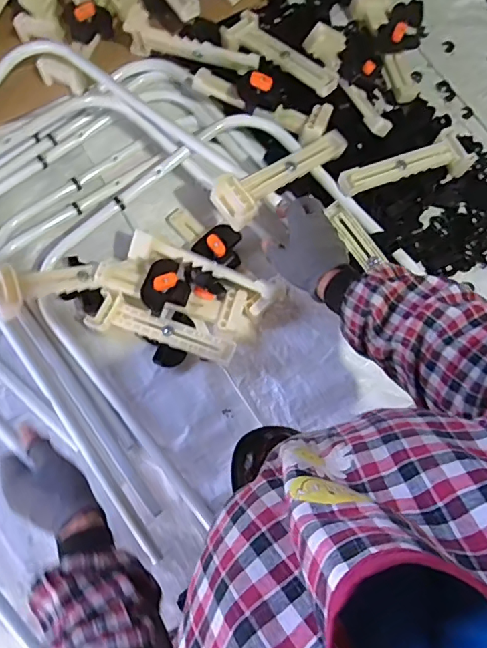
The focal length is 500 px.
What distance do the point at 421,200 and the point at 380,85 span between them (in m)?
0.214

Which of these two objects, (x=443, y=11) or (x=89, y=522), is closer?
(x=89, y=522)

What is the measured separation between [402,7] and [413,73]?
0.116 metres

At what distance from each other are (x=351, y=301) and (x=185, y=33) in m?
0.512

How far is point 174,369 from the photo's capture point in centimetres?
66.6

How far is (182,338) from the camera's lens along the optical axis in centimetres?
64.1

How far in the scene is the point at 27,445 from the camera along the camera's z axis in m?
0.522

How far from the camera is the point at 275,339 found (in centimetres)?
68.5

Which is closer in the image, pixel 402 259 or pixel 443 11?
pixel 402 259

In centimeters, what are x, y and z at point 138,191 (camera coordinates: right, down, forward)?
(-14.2, -17.9, 66.9)

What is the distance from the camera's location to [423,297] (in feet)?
1.517

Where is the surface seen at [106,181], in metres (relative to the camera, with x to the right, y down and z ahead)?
(-0.206, -0.215, 0.746)

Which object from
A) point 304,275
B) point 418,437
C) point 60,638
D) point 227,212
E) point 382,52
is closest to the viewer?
point 418,437

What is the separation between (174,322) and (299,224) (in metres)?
0.203

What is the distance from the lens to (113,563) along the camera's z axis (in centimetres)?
43.1

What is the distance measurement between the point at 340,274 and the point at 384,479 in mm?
325

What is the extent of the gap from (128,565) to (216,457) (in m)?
0.212

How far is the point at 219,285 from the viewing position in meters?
0.686

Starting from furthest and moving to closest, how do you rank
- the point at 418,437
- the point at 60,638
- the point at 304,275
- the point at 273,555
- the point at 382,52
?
the point at 382,52
the point at 304,275
the point at 60,638
the point at 418,437
the point at 273,555

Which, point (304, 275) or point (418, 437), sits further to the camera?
point (304, 275)

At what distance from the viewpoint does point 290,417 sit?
2.123 ft

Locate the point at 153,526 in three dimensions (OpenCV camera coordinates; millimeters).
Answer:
(-112, 253, 618)

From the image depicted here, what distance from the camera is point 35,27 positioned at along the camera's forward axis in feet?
2.524
